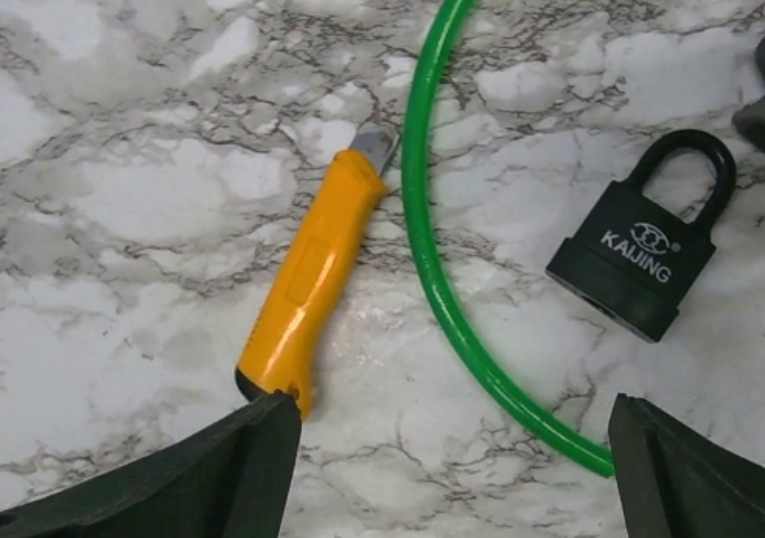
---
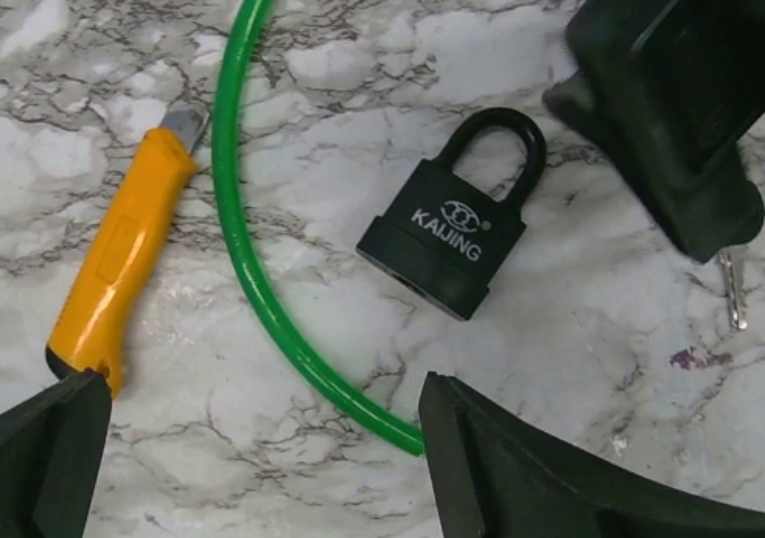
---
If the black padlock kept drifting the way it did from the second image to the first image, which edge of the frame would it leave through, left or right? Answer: right
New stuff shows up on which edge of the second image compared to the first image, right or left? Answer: right
